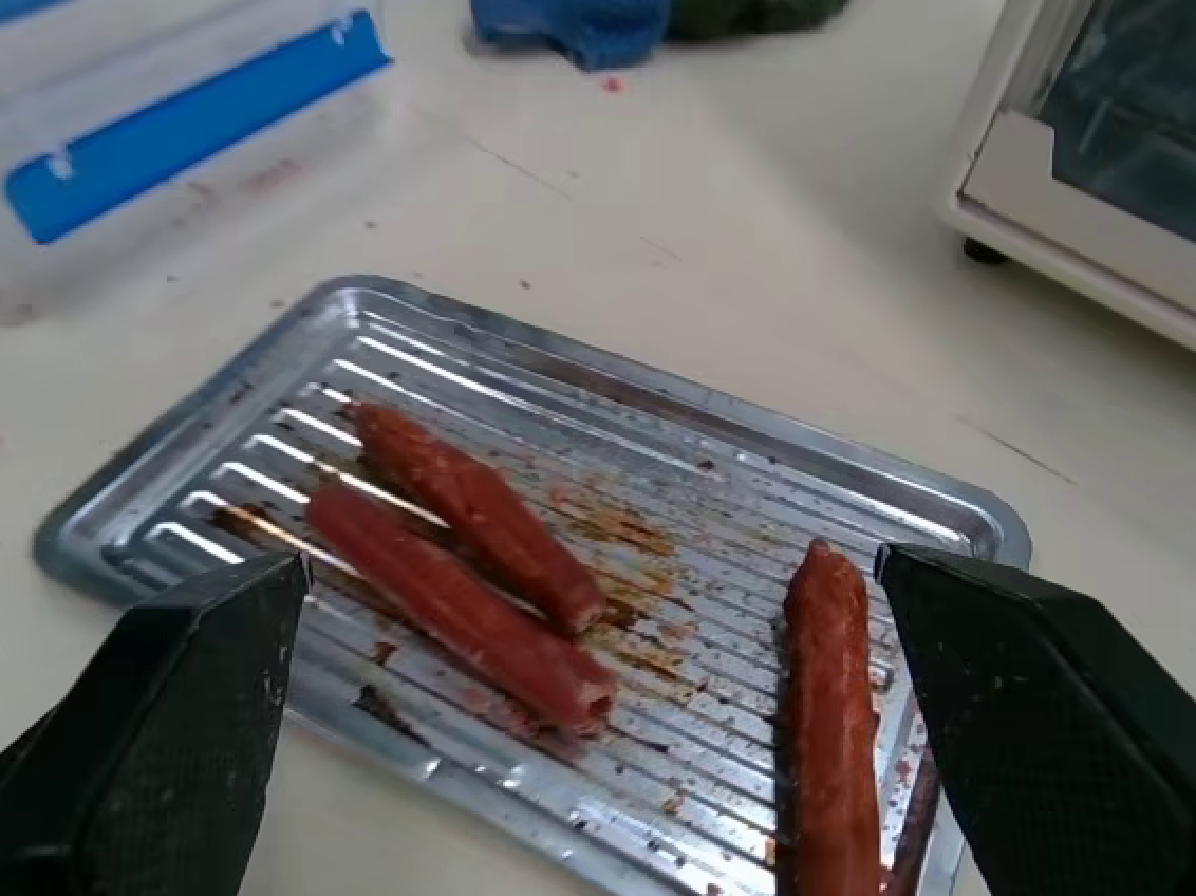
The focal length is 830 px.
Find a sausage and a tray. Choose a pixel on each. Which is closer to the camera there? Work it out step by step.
Sausage: at (831, 753), depth ~ 17.7 cm
Tray: at (277, 455), depth ~ 25.5 cm
Compare the depths: 17.7 < 25.5
Answer: sausage
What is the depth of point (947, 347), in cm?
30.8
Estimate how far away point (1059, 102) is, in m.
0.277
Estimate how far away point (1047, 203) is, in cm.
29.2
